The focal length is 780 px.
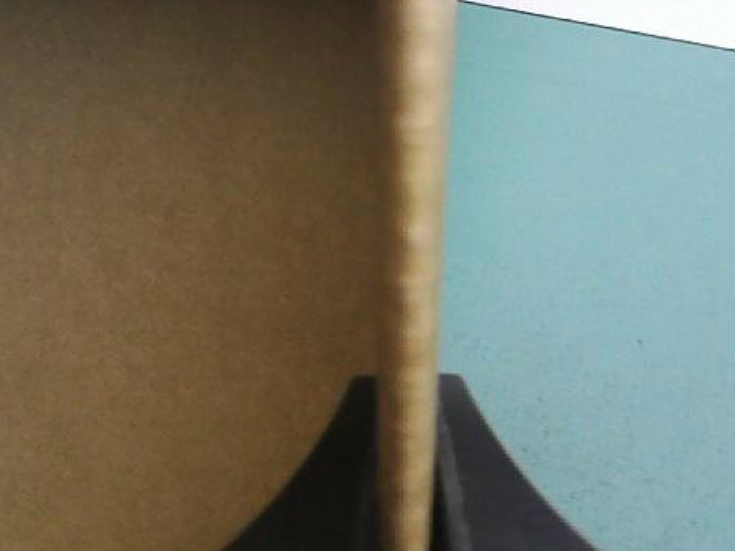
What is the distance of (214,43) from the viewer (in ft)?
0.54

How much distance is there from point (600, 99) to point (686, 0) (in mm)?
89

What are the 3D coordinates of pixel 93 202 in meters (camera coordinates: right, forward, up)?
(-0.061, 0.176, 0.016)

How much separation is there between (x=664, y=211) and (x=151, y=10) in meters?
0.35

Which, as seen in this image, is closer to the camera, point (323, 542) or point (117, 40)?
point (323, 542)

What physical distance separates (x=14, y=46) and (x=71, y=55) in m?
0.01

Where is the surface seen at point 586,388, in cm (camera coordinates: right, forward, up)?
(11.2, 40.0, -5.8)

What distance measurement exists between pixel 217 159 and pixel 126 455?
75mm

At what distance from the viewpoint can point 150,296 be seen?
17.9 cm

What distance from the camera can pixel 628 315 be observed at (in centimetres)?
41.6

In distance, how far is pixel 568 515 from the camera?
1.226 feet

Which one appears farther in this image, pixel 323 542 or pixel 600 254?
pixel 600 254

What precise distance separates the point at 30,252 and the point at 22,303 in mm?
12

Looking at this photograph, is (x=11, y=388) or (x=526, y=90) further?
(x=526, y=90)

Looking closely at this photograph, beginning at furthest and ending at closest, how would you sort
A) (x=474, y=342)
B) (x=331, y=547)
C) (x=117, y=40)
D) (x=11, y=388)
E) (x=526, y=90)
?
(x=526, y=90)
(x=474, y=342)
(x=11, y=388)
(x=117, y=40)
(x=331, y=547)

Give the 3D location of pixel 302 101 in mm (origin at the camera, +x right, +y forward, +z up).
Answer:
(-14, 164, 37)

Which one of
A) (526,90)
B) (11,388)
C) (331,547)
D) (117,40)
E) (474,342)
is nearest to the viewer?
(331,547)

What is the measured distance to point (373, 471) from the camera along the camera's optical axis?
9.1 centimetres

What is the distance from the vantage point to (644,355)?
406 mm

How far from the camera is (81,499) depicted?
0.20m

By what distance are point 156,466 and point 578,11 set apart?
1.393 feet

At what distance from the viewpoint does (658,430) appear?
1.274 feet

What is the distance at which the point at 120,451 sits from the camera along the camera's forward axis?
0.624ft
